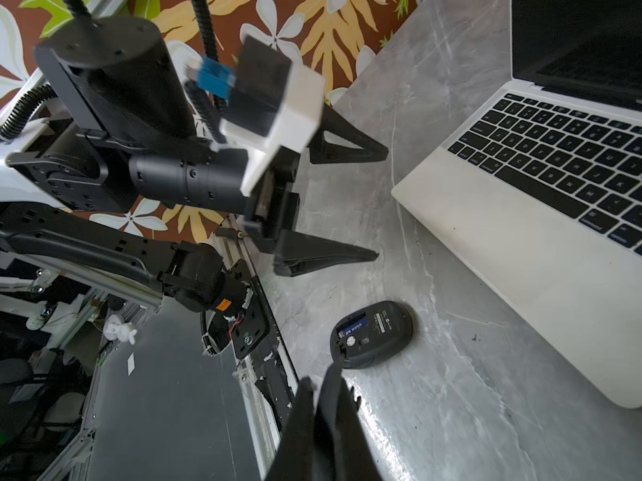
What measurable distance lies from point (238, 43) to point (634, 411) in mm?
741

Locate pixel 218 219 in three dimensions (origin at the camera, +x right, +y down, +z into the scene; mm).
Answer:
(-278, -52, 727)

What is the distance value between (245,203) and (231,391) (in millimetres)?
331

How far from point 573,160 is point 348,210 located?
281mm

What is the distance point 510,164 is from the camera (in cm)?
31.5

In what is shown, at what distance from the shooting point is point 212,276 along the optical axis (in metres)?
0.421

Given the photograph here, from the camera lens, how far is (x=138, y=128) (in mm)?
181

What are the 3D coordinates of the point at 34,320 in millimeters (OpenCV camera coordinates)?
(-1098, 288, 1026)

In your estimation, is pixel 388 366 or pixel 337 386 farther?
pixel 388 366

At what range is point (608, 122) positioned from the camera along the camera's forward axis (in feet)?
0.896

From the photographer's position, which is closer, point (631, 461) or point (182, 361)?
point (631, 461)

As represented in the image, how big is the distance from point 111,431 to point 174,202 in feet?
2.038

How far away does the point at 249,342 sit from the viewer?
1.433ft

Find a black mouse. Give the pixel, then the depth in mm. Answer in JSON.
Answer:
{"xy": [371, 334], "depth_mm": 297}

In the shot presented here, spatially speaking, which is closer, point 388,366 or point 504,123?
point 388,366

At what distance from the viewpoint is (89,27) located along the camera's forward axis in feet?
0.563

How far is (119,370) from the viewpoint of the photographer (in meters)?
0.687

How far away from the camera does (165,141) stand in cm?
19.2
